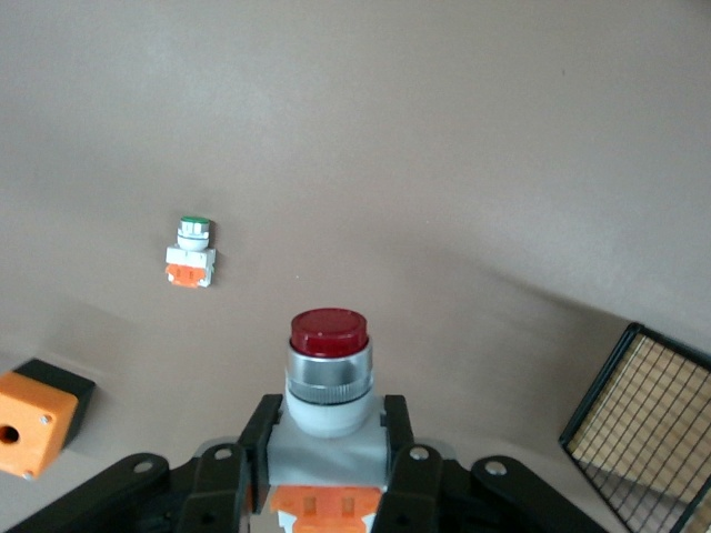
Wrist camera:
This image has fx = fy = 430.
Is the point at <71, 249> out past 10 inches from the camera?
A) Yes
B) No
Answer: A) Yes
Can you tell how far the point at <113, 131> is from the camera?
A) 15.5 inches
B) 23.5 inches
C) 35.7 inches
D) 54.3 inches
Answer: A) 15.5 inches
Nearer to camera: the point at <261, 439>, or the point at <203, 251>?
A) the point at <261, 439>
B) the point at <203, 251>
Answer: A) the point at <261, 439>
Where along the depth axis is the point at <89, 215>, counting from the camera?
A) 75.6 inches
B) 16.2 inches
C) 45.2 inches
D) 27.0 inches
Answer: B) 16.2 inches
